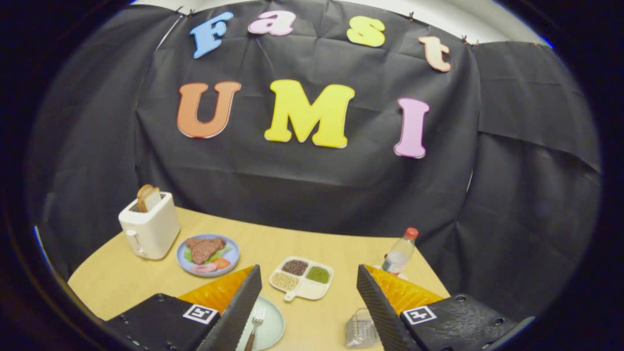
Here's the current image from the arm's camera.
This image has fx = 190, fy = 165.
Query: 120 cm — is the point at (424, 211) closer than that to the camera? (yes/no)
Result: yes
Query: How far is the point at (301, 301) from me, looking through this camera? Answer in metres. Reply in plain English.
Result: The range from the camera to the point at (301, 301) is 0.381 m.
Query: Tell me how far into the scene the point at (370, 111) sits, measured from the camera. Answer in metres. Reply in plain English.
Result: In camera coordinates, the point at (370, 111) has a depth of 0.745 m.
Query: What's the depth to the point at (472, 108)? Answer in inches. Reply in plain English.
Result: The point at (472, 108) sits 27.2 in from the camera.
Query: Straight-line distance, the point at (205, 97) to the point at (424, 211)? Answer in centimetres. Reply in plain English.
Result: The real-world distance between the point at (205, 97) and the point at (424, 211) is approximately 120.2 cm.
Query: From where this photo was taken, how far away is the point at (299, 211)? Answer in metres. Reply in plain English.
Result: The point at (299, 211) has a depth from the camera of 0.828 m.
